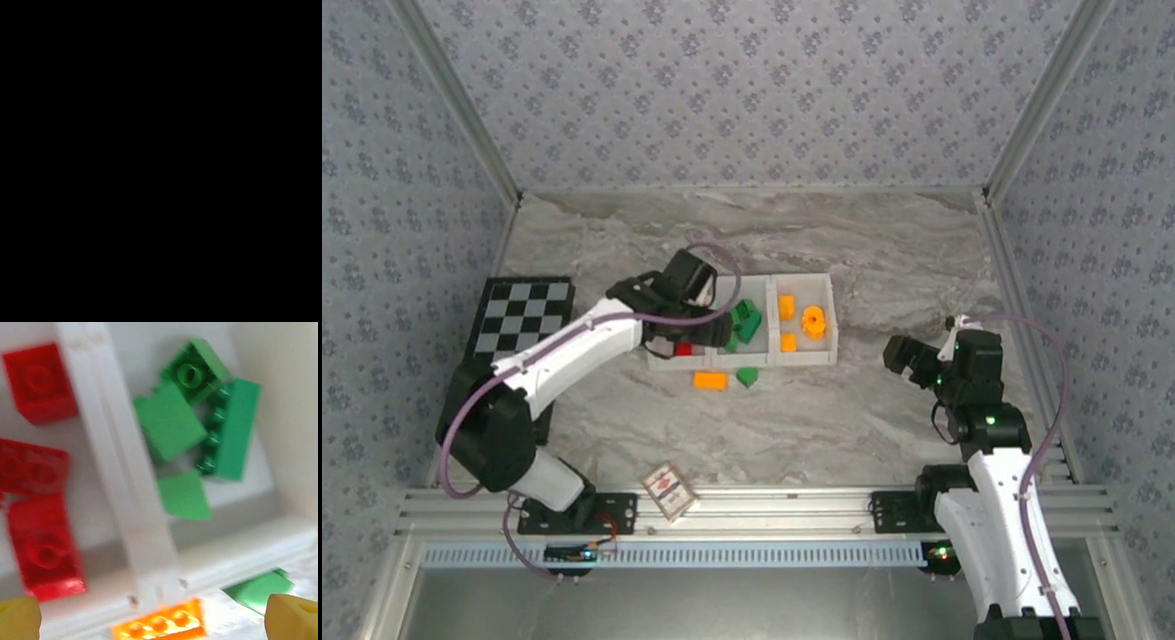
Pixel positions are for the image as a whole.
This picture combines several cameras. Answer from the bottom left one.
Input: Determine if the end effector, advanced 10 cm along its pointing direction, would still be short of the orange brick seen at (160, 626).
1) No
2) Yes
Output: 1) No
